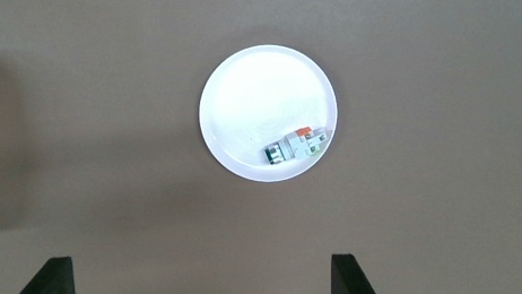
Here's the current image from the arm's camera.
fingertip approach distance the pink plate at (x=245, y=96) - 438 millimeters
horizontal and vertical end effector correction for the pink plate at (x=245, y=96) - 34 millimeters to the right, 20 millimeters up
